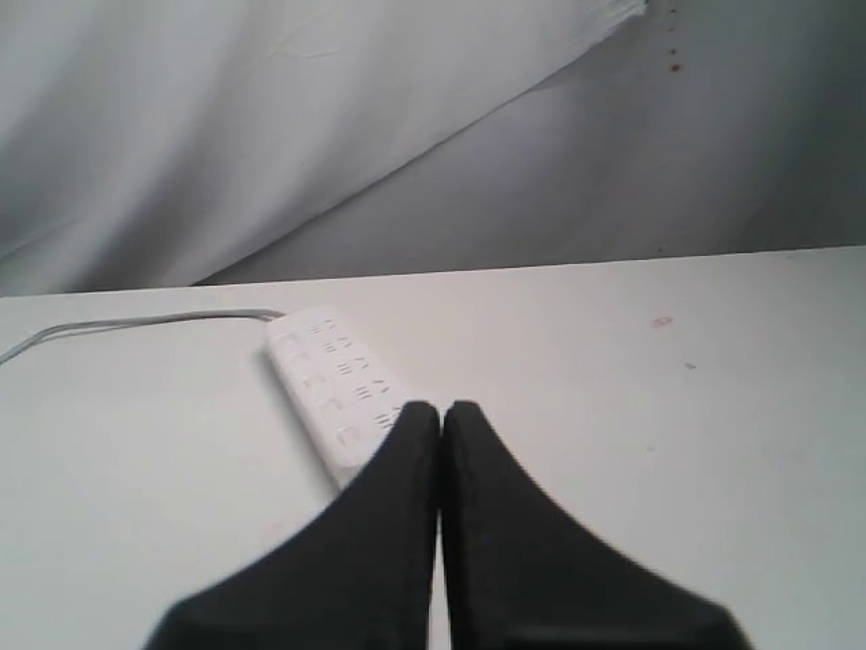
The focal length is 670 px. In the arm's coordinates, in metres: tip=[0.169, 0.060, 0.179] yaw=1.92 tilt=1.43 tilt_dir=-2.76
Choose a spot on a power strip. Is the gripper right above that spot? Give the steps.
Power strip: at (347, 398)
Spot straight below the gripper: below the image
Error right in the image: about -0.091 m
Error up in the image: about 0.295 m
Image right, in the arm's axes = (cos(yaw), sin(yaw)) = (cos(1.92), sin(1.92)) = (-0.342, 0.940)
Image up, in the arm's axes = (-sin(yaw), cos(yaw)) = (-0.940, -0.342)
Move = error right * image right + error up * image up = -0.091 * (-0.342, 0.940) + 0.295 * (-0.940, -0.342) = (-0.246, -0.186) m
Target = tip + move = (0.169, 0.060) + (-0.246, -0.186) = (-0.077, -0.126) m
Distance to move = sqrt((-0.246)^2 + (-0.186)^2) = 0.308 m
Lined up (within 0.02 m)? 0.308 >= 0.02, so no
